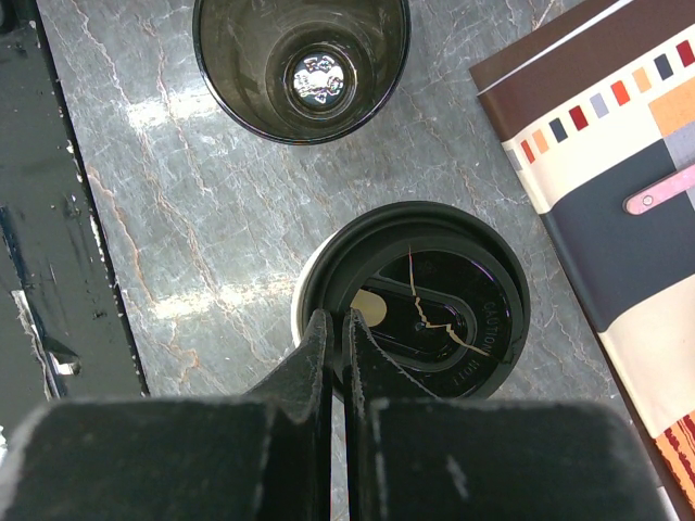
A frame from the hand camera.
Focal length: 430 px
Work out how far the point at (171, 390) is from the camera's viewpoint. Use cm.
About 30.7 cm.
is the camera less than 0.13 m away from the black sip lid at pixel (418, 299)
Nope.
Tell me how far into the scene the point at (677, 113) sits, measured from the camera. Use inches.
About 10.2 in.
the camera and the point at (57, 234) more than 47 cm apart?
Nope.
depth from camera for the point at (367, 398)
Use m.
About 0.076 m.
